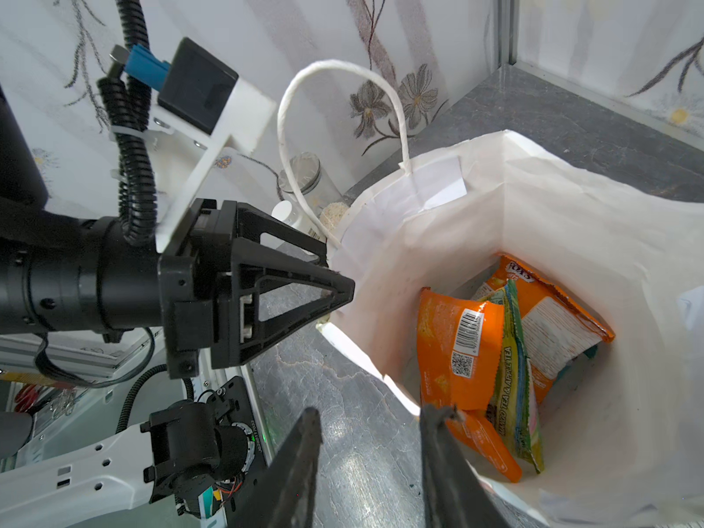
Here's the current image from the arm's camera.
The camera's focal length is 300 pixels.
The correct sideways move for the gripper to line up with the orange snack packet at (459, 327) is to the right.
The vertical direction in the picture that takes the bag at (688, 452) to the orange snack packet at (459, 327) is up.
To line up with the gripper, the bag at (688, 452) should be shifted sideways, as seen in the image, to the left.
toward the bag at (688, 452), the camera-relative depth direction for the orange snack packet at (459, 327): closer
